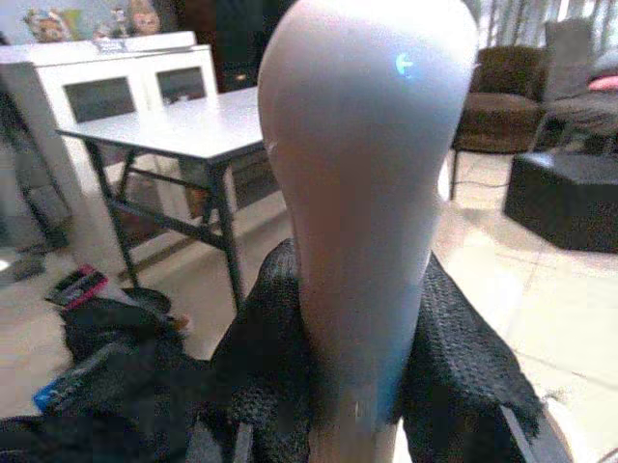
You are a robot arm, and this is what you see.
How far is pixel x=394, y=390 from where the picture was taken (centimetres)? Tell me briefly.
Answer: The distance from the camera to pixel x=394, y=390 is 6.6 centimetres.
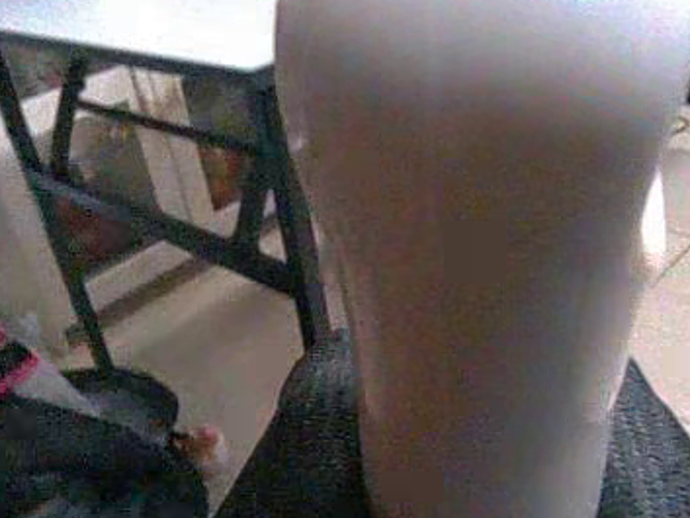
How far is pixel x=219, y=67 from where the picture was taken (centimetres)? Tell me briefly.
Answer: The distance from the camera to pixel x=219, y=67 is 59.6 centimetres.
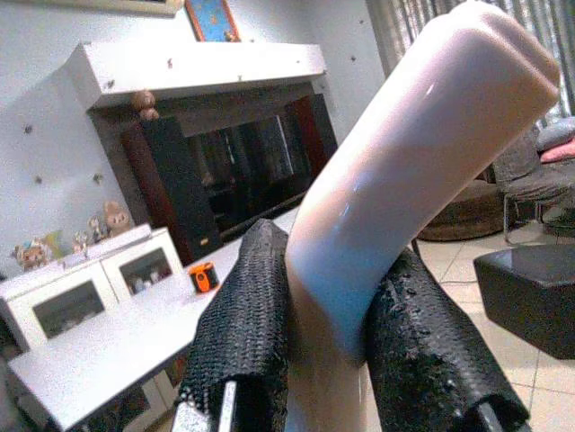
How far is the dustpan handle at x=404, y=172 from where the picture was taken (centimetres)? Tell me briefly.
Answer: The distance from the camera to the dustpan handle at x=404, y=172 is 6.4 centimetres.
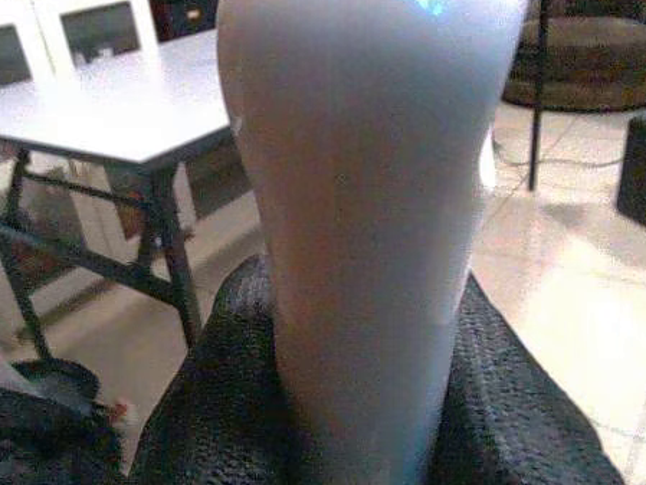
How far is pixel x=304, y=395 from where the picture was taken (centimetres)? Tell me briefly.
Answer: The distance from the camera to pixel x=304, y=395 is 6.1 centimetres.
